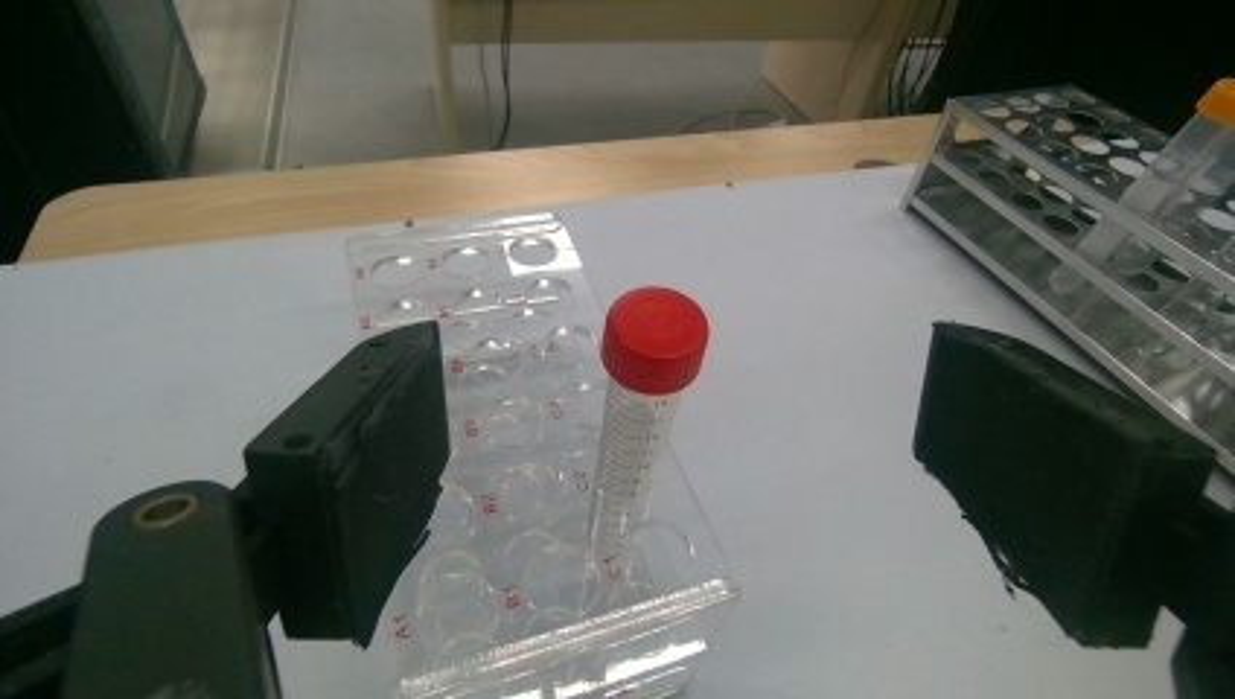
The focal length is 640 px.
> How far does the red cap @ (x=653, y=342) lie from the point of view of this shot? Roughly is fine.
12 cm
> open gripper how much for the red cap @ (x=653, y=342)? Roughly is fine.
2 cm
